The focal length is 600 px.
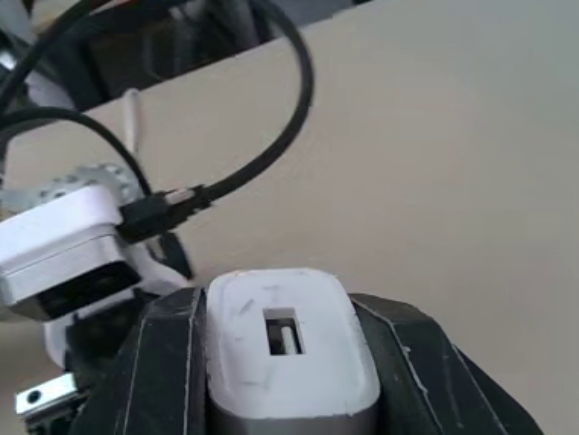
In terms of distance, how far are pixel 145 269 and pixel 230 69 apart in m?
0.48

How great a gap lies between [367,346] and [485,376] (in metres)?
0.02

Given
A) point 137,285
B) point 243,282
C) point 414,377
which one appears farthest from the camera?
point 137,285

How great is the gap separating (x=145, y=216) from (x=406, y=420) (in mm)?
157

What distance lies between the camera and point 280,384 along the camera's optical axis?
2.90 inches

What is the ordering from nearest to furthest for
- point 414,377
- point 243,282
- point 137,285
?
point 414,377
point 243,282
point 137,285

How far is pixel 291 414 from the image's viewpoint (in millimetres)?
70

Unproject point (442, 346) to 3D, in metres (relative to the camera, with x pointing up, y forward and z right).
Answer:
(-0.016, 0.076, 0.019)

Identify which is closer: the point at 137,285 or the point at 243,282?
the point at 243,282

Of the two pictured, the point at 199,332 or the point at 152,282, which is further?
the point at 152,282

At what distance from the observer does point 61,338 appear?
244mm

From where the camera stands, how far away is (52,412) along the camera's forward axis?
0.724 ft

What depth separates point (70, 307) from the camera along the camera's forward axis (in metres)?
0.22

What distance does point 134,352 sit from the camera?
72 mm

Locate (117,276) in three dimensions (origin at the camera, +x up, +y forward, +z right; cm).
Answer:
(-2.1, 20.8, -6.1)

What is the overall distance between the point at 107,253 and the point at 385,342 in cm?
13.6

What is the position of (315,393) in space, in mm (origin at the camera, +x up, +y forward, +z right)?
(-21, 73, 3)

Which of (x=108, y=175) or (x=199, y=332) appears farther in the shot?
(x=108, y=175)

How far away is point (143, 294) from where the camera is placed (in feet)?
0.80

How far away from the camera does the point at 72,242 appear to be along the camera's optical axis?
19.0 cm

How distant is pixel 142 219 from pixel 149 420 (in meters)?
0.15

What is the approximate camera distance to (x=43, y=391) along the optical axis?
22.4cm

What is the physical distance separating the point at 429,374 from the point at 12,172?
0.59 meters
